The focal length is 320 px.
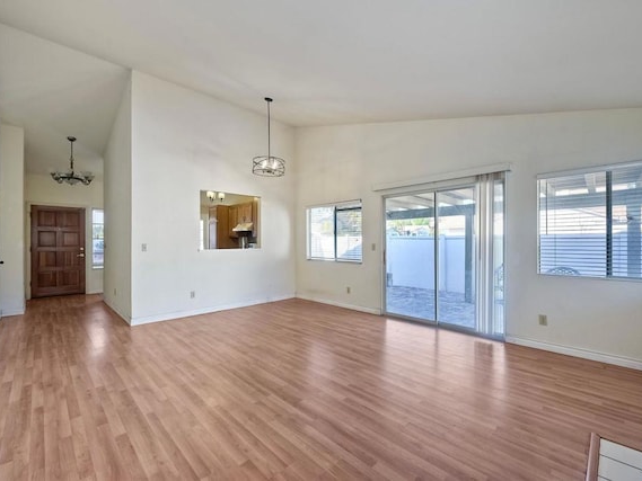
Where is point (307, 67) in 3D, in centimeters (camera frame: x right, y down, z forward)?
(-16, -197, 359)

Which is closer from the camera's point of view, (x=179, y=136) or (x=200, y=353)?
(x=200, y=353)

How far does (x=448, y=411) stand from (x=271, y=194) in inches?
201

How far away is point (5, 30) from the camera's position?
3667 mm

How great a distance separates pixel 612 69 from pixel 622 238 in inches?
68.4

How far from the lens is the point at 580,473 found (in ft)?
5.61

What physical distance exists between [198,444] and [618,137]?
457cm

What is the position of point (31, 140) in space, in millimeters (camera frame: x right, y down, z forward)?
(-5708, -1975, 6237)

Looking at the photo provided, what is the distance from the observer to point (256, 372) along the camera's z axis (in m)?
3.03

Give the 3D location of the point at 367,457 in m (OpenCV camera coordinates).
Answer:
(0.27, 1.26, 1.83)

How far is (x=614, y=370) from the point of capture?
10.1ft

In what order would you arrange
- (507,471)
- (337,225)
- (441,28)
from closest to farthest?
(507,471) → (441,28) → (337,225)

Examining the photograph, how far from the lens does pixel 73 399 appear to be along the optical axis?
251 cm

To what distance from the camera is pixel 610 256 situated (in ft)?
10.8

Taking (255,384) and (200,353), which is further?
(200,353)

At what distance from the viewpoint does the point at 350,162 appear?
5845 millimetres

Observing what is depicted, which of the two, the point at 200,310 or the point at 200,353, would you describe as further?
the point at 200,310

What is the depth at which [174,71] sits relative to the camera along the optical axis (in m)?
4.54

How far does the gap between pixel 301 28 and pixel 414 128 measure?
262cm

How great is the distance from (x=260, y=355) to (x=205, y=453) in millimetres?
1598

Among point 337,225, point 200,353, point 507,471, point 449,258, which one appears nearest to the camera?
point 507,471

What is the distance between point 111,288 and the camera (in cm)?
624

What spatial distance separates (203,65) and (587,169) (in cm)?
472
